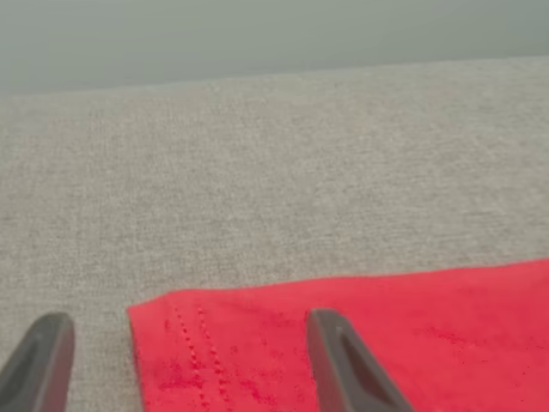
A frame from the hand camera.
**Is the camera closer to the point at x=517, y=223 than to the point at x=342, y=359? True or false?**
false

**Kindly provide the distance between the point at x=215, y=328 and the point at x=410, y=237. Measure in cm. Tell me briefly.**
About 7.2 centimetres, straight-line.

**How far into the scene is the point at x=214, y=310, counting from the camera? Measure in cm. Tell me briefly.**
14.3 centimetres.

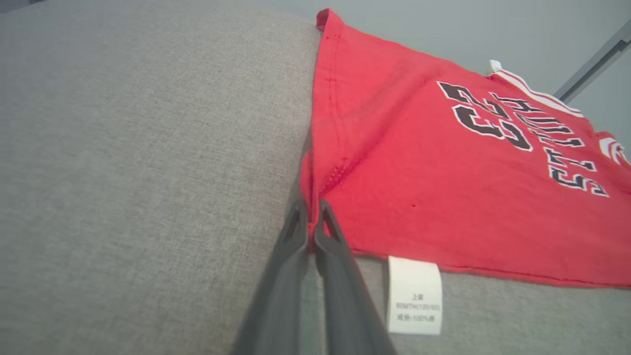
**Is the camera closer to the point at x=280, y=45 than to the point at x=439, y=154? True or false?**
false

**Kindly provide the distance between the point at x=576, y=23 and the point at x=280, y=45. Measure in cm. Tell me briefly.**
About 71.7 centimetres, straight-line.

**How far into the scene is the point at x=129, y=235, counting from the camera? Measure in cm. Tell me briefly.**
9.7 centimetres.

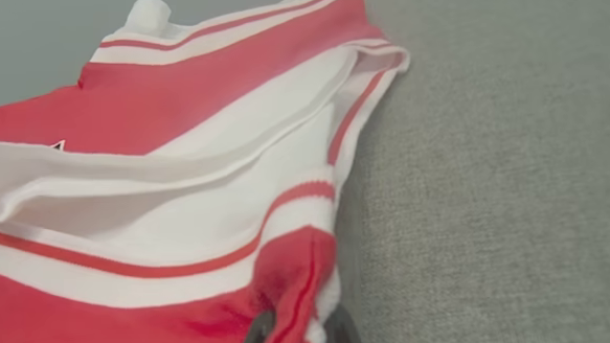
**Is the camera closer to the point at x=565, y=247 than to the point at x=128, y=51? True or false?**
true

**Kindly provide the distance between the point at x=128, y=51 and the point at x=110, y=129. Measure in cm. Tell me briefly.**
About 6.2 centimetres, straight-line.

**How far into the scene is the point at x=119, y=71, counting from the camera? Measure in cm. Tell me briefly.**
24.4 centimetres.

